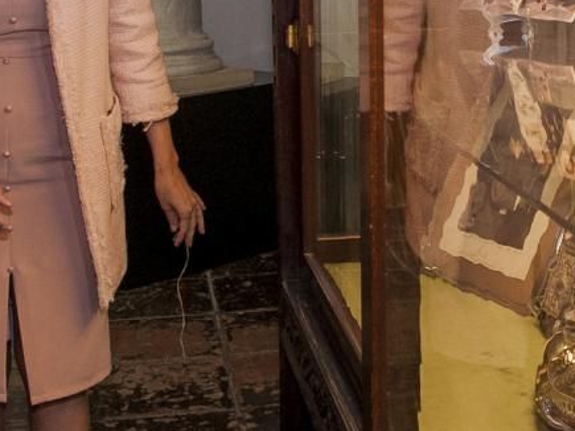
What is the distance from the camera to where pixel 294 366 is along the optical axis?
290cm

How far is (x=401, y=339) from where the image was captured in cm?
199

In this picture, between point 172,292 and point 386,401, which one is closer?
point 386,401

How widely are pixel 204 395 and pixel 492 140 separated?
9.89 feet

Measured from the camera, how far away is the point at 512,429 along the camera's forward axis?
181 centimetres

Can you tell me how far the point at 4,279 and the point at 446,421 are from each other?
3.85ft

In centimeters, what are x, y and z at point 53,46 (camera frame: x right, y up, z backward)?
(-49, 36, -259)

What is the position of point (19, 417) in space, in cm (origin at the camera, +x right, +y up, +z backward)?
(-94, -70, -443)

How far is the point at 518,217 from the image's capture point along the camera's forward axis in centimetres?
168

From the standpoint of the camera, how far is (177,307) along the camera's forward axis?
18.4ft

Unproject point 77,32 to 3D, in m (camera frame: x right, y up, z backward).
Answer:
(-0.45, 0.39, -2.63)

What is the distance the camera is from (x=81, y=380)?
2.82m

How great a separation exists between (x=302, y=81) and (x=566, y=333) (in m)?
1.25

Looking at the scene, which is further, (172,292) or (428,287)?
(172,292)

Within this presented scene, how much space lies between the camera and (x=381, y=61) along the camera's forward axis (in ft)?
6.38

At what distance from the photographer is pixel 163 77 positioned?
9.44ft

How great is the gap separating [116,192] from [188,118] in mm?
3286

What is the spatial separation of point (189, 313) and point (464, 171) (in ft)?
12.4

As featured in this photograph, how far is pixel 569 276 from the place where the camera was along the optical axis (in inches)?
62.4

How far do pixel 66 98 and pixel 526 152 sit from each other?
1.30 m

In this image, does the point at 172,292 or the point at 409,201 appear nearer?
the point at 409,201
